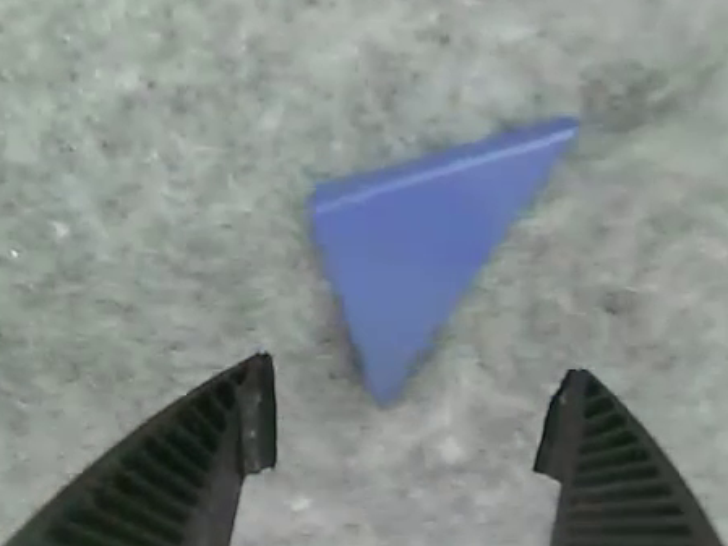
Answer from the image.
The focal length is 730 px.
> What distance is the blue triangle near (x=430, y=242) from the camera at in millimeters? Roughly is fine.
143 millimetres
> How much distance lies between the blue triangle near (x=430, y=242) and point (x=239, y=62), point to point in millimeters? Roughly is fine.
49 millimetres
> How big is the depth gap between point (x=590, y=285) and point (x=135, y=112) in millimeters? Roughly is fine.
35 millimetres
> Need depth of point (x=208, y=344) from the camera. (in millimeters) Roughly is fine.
149 millimetres
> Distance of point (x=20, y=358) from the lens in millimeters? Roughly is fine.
143 millimetres
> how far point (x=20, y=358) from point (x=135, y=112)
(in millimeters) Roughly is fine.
56 millimetres
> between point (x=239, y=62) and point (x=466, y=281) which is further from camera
point (x=466, y=281)
